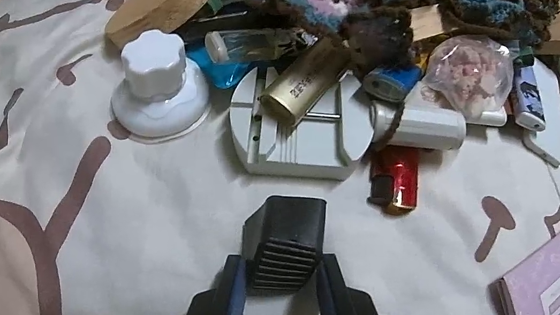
xyz of the gold tube relative to the camera, in m, axes x right, y down, z forward. (0.013, -0.044, 0.136)
